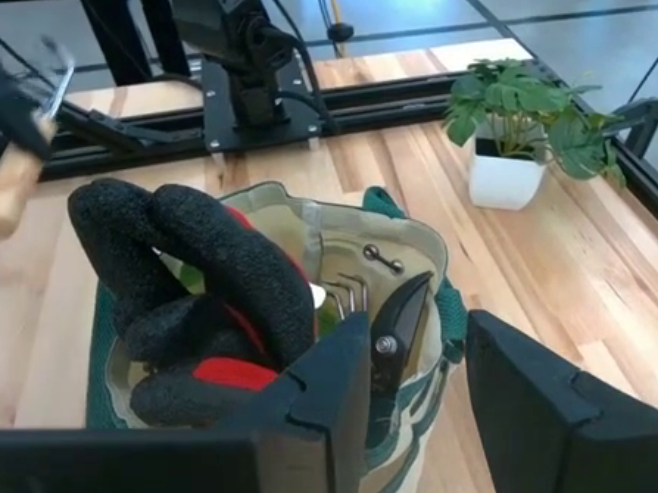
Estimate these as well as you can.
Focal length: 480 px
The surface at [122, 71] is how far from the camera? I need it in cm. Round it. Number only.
97

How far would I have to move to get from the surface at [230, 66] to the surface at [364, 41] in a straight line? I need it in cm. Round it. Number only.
228

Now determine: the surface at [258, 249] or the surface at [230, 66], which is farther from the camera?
surface at [230, 66]

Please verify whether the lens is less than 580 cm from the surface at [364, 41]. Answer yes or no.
yes

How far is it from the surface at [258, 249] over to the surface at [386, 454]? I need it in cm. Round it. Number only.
10

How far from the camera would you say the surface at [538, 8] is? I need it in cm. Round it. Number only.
277

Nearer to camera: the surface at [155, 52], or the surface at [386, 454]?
surface at [386, 454]

